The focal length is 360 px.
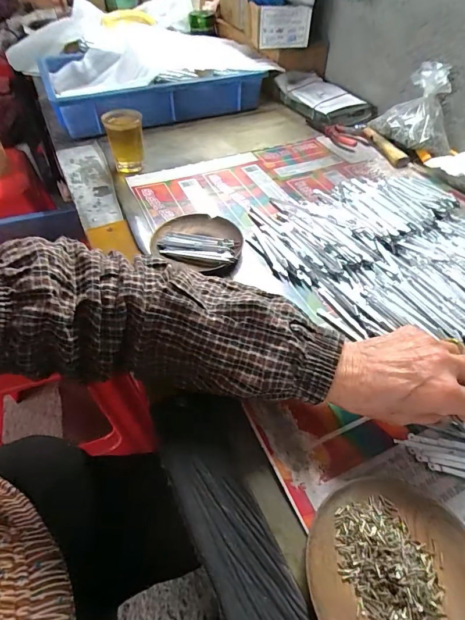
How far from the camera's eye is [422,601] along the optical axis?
0.726ft

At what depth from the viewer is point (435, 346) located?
26.4cm

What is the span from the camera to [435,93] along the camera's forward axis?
0.593m

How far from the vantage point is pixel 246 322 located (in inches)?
11.04

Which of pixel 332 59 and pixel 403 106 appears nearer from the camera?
pixel 403 106

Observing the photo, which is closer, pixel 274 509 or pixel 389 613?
pixel 389 613

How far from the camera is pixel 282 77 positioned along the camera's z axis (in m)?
0.799

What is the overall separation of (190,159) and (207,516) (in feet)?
1.898

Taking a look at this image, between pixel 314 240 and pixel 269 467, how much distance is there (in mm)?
277

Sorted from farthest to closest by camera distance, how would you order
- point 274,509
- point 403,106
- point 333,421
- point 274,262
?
point 403,106, point 274,262, point 333,421, point 274,509

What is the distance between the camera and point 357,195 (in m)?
0.514

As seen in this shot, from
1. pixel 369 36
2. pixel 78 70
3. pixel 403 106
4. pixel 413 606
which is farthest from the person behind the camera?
pixel 78 70

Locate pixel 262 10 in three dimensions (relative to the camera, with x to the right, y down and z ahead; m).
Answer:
(0.057, -0.568, 0.686)

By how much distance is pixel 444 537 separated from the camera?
0.247 metres

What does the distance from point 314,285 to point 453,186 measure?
0.313 meters

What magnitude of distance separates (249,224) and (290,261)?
96mm

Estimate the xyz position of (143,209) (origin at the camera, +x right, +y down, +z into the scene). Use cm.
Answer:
(-13.0, -14.7, 53.2)

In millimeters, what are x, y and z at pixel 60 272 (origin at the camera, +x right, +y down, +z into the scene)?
(-122, -27, 257)

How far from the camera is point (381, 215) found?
466 mm

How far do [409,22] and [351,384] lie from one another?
26.60 inches

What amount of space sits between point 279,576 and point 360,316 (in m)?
0.246

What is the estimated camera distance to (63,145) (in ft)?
2.191

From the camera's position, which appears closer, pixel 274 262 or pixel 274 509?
pixel 274 509
